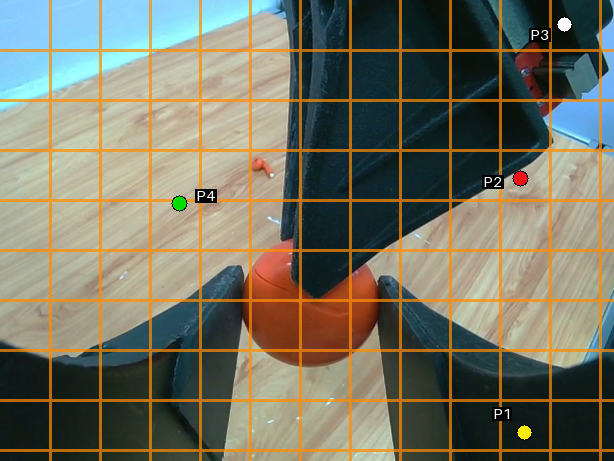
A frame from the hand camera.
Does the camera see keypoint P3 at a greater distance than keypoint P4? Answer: no
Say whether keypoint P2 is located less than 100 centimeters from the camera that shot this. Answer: yes
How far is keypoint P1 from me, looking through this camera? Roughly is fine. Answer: 5 centimeters, roughly.
